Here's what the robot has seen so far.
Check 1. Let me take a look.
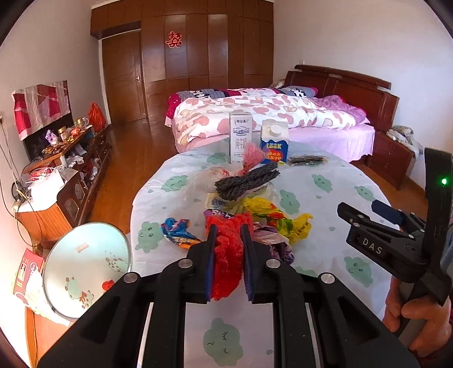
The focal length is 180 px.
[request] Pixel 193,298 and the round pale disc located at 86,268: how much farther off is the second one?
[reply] About 0.235 meters
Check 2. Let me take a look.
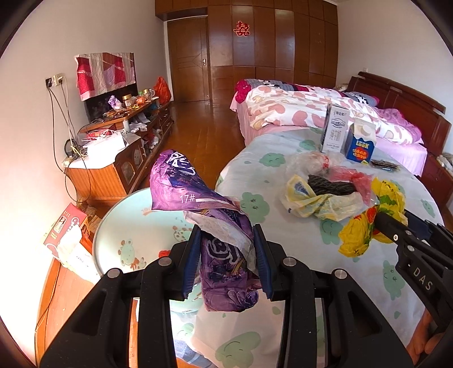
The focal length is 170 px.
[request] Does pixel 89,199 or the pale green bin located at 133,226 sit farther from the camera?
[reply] Pixel 89,199
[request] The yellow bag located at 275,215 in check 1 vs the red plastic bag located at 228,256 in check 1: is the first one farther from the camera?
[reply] Yes
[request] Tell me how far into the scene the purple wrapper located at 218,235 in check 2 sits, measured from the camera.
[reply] About 0.104 meters
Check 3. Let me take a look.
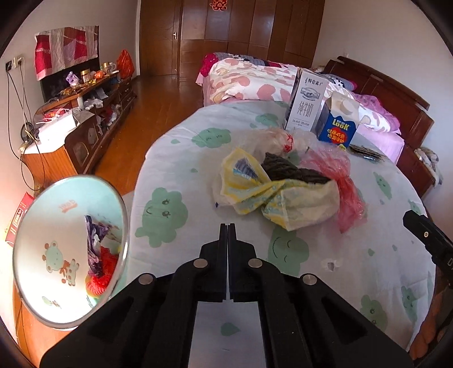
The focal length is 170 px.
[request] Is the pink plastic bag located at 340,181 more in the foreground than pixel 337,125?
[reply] Yes
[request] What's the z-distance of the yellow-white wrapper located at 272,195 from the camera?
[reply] About 0.159 meters
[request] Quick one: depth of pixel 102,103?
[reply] About 0.986 meters
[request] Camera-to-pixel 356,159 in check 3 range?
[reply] About 0.289 meters
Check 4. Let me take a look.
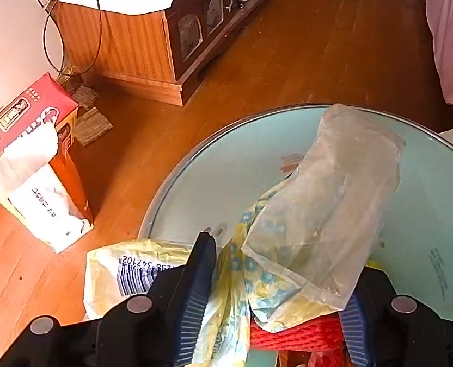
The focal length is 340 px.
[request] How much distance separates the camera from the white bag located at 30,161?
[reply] About 0.707 meters
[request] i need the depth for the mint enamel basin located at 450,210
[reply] About 0.203 meters
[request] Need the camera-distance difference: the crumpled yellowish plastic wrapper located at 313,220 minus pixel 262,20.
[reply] About -1.364 meters
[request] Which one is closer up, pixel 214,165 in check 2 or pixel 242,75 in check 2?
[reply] Pixel 214,165 in check 2
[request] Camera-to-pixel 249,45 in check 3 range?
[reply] About 2.393 meters
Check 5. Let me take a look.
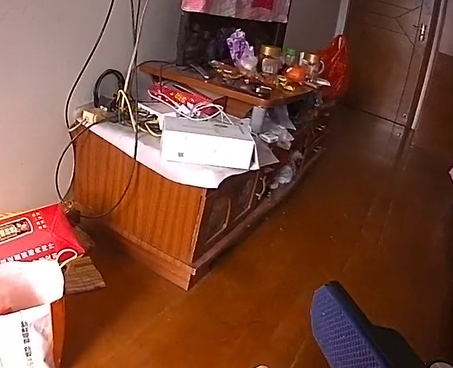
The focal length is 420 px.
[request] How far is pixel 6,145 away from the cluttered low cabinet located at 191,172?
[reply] About 0.511 meters
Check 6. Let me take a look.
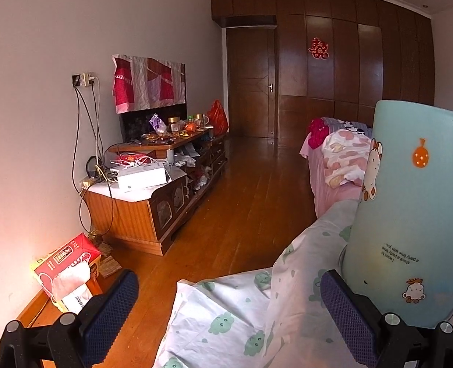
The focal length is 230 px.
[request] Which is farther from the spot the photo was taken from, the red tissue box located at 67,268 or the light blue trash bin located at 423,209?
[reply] The red tissue box
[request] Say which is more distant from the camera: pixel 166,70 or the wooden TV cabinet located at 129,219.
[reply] Pixel 166,70
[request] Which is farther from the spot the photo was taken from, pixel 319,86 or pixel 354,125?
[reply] Pixel 319,86
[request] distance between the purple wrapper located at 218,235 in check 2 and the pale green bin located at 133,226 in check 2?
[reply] About 0.289 meters
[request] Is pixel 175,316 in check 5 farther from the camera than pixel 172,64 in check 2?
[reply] No
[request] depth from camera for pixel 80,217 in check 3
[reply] About 0.229 meters
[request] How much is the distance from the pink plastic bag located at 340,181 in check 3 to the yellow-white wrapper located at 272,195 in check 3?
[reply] About 0.080 meters
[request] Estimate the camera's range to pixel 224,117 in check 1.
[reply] About 1.010 meters
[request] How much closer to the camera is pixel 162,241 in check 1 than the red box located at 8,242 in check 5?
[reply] 0.626 meters
